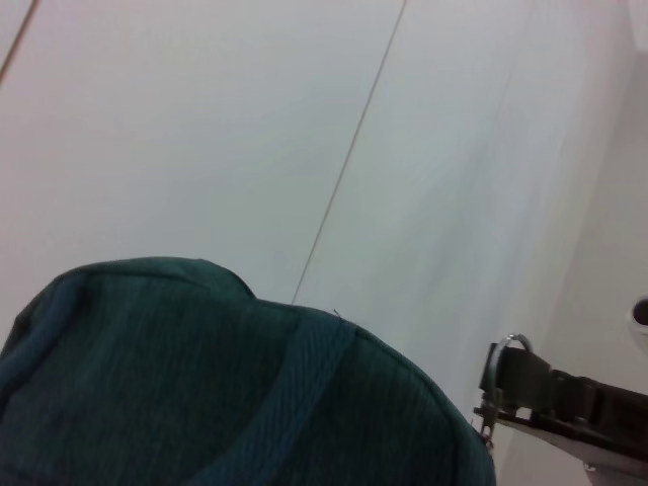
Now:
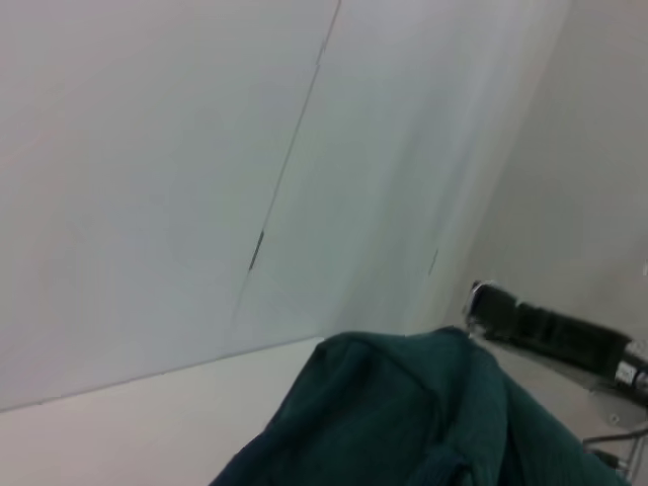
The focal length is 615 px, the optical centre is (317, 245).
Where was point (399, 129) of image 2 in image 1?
[418, 271]
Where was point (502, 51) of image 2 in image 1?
[525, 215]
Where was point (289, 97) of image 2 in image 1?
[301, 221]
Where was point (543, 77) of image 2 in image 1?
[575, 248]
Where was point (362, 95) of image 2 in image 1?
[377, 232]
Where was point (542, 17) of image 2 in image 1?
[565, 190]
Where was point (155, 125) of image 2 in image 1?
[169, 224]
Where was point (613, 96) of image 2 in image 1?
out of view
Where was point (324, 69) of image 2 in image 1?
[336, 201]
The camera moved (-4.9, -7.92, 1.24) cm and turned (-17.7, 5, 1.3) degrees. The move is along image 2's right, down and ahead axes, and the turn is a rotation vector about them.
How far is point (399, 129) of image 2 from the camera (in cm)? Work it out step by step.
In image 1: (418, 271)
Lens distortion: small
With the camera's turn undone = (418, 271) rotated by (17.7, -5, -1.3) degrees = (364, 76)
Shift in y = 76 − 129 = -53 px
Pixels from centre = 76 − 245 = -169 px
Depth = (focal length × move down − pixels from centre × move ahead) ÷ shift = (615 × (-7.92) − (-169) × 1.24) ÷ (-53) = (-4870.8 − (-209.56)) ÷ (-53) = -4661.24 ÷ (-53) = 87.9 cm
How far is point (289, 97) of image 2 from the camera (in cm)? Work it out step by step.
In image 1: (301, 221)
Lens distortion: small
With the camera's turn undone = (301, 221) rotated by (17.7, -5, -1.3) degrees = (241, 22)
Shift in y = 22 − 97 = -75 px
Pixels from centre = 22 − 245 = -223 px
Depth = (focal length × move down − pixels from centre × move ahead) ÷ shift = (615 × (-7.92) − (-223) × 1.24) ÷ (-75) = (-4870.8 − (-276.52)) ÷ (-75) = -4594.28 ÷ (-75) = 61.3 cm
